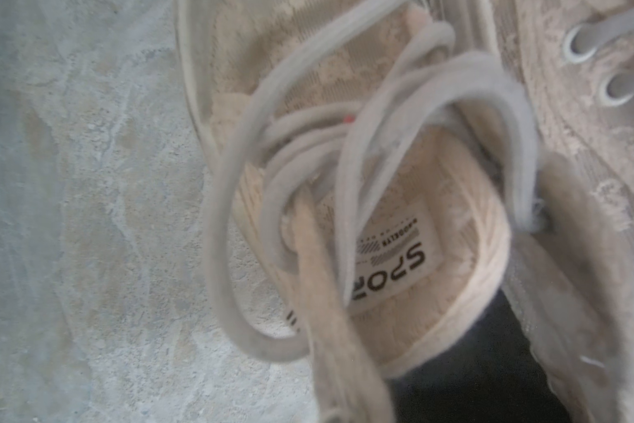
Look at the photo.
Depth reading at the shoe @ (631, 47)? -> about 9.1 cm
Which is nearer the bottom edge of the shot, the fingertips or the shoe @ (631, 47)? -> the fingertips
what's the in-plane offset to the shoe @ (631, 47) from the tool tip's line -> right 9.0 cm; up 9.5 cm
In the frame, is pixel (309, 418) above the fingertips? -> no
